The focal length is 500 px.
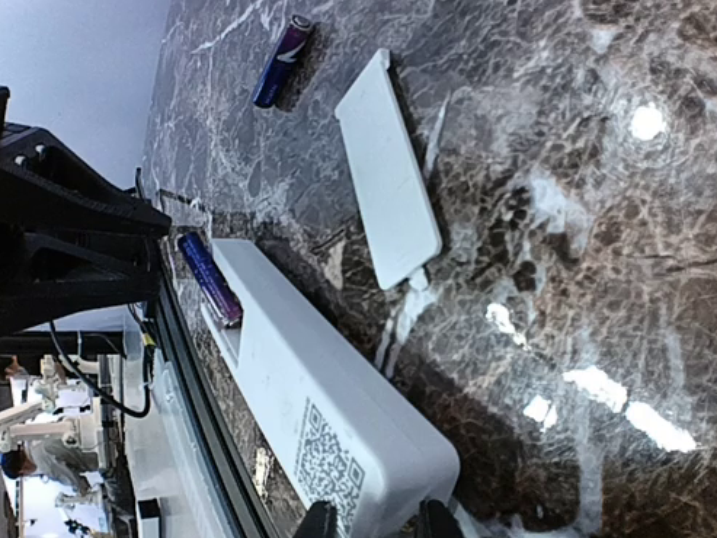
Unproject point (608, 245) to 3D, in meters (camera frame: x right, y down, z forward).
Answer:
(0.040, -0.004, 0.073)

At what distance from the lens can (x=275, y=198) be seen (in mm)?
195

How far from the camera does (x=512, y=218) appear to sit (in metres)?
0.091

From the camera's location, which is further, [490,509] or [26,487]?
[26,487]

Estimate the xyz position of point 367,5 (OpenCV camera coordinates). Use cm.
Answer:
(0.2, -8.1, 13.9)

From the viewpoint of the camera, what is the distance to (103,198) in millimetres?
178

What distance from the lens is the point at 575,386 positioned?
78mm

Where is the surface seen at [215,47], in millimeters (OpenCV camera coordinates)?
(-96, -148, 302)

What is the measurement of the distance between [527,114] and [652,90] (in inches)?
1.04

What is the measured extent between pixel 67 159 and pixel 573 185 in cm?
18.6

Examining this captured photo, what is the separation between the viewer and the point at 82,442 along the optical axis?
1.171 metres

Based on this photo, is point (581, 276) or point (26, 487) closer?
point (581, 276)

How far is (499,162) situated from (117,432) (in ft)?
4.550

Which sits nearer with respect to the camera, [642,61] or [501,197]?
[642,61]

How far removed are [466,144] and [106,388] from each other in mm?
1250

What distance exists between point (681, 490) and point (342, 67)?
144 millimetres

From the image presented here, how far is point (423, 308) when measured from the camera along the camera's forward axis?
0.374ft

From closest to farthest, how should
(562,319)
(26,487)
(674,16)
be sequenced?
(674,16), (562,319), (26,487)

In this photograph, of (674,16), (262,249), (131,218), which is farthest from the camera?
(262,249)

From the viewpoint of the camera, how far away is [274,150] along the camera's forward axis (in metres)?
0.198

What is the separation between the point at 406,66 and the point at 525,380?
83 mm

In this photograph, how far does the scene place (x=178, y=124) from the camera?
1.321 feet

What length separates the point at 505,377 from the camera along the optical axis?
0.301ft
